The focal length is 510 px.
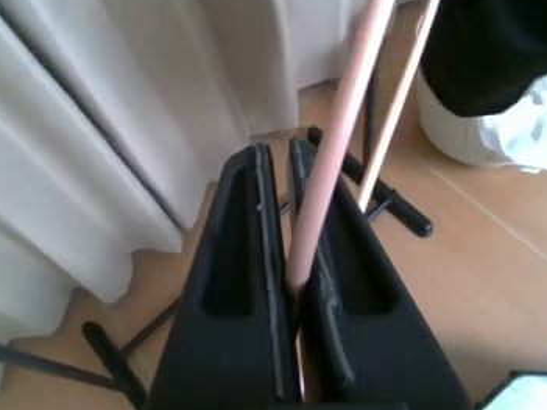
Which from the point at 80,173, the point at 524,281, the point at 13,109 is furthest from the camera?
the point at 524,281

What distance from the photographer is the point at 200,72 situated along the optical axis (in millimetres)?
979

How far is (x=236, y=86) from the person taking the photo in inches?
45.01

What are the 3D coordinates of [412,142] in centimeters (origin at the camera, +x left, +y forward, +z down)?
(-36.5, 136.1, -16.7)

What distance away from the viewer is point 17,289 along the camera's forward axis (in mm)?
959

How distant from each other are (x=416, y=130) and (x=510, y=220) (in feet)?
1.077

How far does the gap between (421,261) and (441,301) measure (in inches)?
4.04

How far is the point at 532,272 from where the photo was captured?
1.171 m

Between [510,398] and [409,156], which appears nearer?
[510,398]

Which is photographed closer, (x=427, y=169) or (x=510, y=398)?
(x=510, y=398)

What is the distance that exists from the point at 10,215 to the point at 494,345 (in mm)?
991

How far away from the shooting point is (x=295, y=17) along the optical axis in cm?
109.2

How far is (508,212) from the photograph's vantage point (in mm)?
1239

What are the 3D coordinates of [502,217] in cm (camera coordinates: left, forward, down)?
(-54.0, 123.6, 2.8)

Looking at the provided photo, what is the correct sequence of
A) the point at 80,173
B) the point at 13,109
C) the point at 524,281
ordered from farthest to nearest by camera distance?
the point at 524,281 > the point at 80,173 > the point at 13,109

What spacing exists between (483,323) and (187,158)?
29.80 inches

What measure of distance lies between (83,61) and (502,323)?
99.2 centimetres

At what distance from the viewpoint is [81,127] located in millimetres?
815

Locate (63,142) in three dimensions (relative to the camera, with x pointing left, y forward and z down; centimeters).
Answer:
(35.6, 82.7, -10.5)

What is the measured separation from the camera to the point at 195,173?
49.68 inches

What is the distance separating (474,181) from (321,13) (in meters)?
0.561

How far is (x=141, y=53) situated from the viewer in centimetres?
86.5
